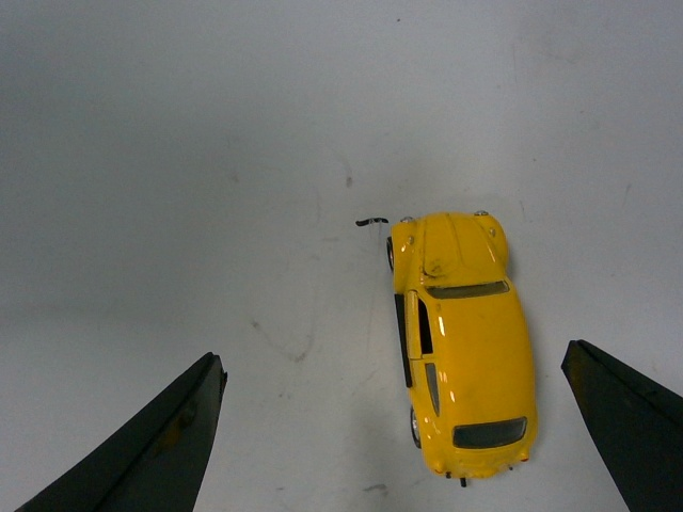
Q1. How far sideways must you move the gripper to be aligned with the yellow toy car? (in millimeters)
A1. Compared with the fingertips, the yellow toy car sits off to the side by 34 mm to the right.

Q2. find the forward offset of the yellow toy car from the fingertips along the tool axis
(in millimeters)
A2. The along-axis distance from the fingertips to the yellow toy car works out to 35 mm.

